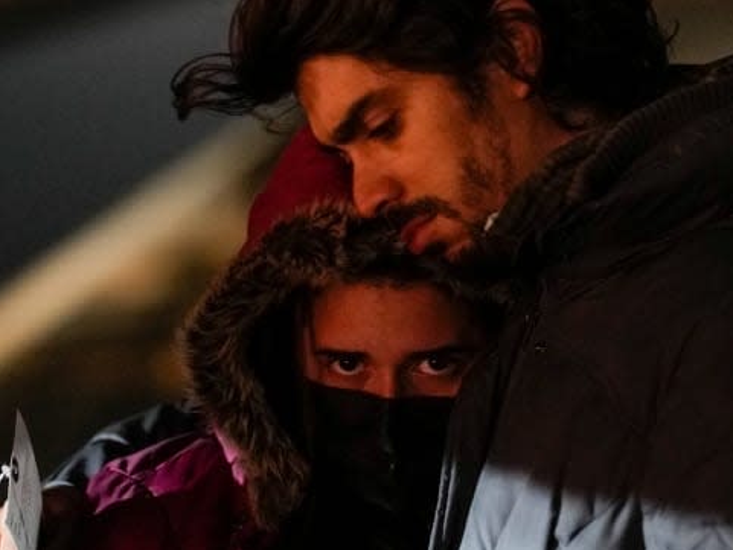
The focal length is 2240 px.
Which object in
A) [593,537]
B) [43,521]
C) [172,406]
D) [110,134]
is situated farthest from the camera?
[110,134]

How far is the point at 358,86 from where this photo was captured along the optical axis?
2393 millimetres

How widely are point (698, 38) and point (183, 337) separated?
87.2 feet

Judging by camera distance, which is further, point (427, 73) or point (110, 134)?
point (110, 134)

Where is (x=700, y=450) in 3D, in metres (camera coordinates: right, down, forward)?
(0.30, 0.16, 2.01)

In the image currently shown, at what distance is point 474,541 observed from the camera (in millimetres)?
2194

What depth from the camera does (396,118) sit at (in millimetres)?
2411

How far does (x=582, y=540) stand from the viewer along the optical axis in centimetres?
207

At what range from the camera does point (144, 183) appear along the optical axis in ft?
64.5

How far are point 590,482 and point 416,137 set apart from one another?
1.62 ft

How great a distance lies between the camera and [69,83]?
96.0 feet

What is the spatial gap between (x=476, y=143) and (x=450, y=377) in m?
0.27

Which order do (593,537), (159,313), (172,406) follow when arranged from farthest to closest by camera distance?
(159,313), (172,406), (593,537)

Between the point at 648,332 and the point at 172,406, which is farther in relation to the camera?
the point at 172,406

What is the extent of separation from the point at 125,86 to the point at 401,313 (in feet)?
88.6

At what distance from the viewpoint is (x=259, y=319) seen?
2540 millimetres

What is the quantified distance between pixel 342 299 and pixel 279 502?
24 centimetres

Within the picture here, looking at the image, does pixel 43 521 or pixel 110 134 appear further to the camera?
pixel 110 134

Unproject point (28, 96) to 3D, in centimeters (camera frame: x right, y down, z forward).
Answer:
(-414, -218, 2745)

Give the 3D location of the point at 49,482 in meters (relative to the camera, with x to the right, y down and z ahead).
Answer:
(-0.39, 0.26, 2.76)

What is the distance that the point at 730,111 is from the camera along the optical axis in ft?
7.33

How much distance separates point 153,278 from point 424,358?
33.5ft

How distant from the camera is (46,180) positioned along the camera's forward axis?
20.2 metres
